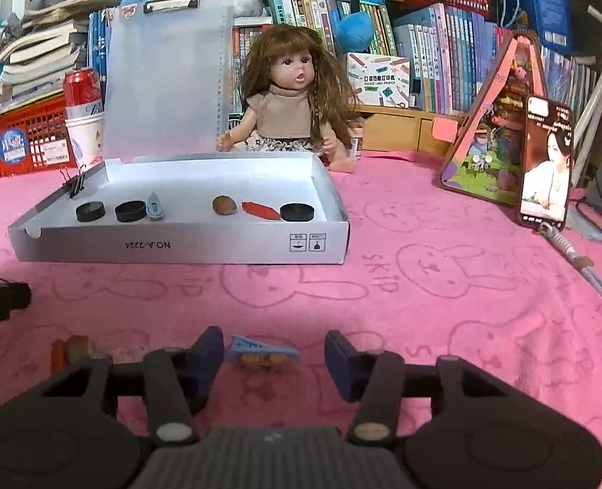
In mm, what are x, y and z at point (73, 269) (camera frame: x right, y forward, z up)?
(-186, 233, -19)

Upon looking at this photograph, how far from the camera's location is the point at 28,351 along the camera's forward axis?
5.98 inches

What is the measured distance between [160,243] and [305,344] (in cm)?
13.3

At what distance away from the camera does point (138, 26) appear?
0.45 m

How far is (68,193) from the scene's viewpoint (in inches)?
12.95

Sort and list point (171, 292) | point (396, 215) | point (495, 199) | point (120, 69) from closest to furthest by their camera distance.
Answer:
point (171, 292)
point (396, 215)
point (495, 199)
point (120, 69)

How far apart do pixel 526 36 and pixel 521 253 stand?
0.943 ft

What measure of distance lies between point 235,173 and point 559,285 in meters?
0.40

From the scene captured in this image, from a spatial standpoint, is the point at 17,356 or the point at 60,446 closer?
the point at 60,446

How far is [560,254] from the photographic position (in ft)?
0.99

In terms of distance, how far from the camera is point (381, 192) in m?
0.42

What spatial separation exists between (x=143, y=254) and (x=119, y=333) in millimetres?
79

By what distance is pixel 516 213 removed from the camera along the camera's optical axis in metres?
0.36

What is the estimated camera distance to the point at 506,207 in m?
0.41

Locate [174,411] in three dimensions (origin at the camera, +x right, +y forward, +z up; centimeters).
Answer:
(-2.6, 6.0, -3.5)

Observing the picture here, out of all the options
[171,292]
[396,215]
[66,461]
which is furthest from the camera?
[396,215]

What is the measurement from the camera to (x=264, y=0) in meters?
0.54

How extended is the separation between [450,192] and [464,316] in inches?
10.95

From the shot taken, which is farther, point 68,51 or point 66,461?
point 68,51

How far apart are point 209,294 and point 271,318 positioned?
4.7 centimetres

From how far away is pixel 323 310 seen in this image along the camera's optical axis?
0.706 feet

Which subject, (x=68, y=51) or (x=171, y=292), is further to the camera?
(x=68, y=51)

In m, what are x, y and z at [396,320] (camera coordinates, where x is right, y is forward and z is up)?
(0.062, 0.209, -0.048)
